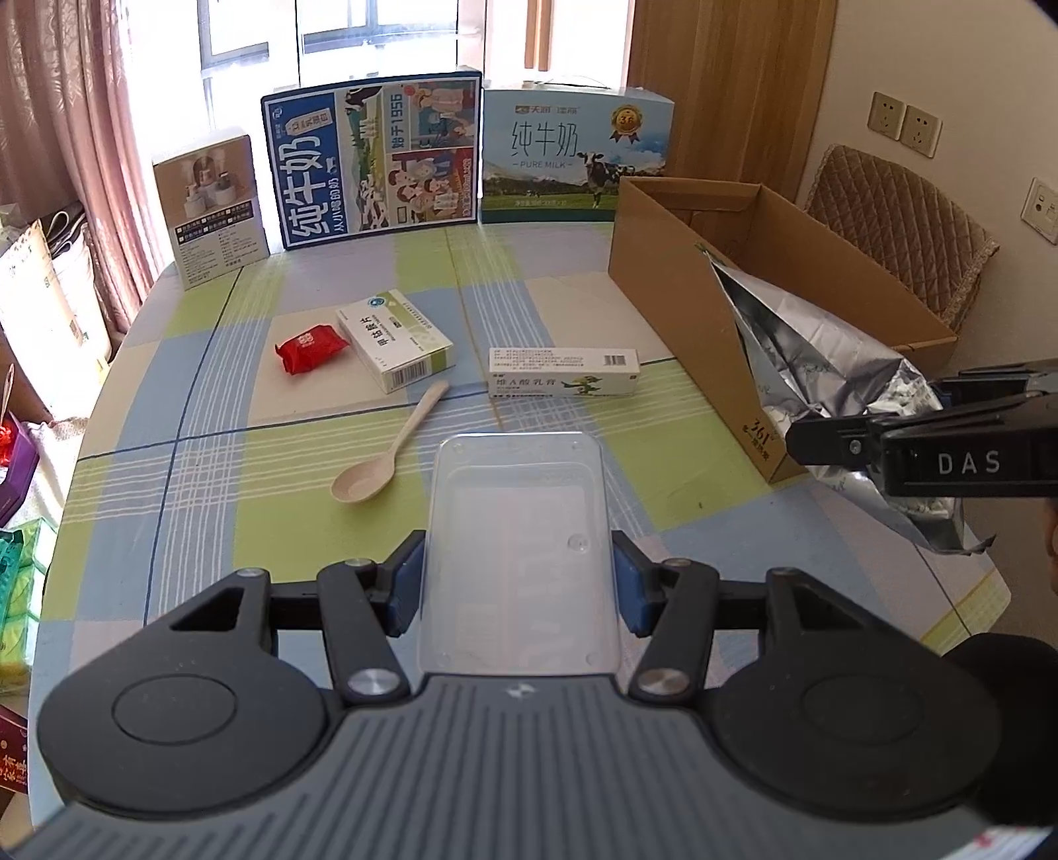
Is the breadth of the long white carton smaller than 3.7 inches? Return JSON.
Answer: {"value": true}
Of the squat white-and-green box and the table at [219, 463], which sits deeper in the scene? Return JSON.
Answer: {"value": "squat white-and-green box"}
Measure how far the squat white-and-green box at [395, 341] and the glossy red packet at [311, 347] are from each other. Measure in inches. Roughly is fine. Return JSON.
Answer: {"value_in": 3}
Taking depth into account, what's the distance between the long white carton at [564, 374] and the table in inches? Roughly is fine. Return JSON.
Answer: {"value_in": 12}
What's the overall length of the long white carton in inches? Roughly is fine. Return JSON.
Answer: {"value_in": 5}
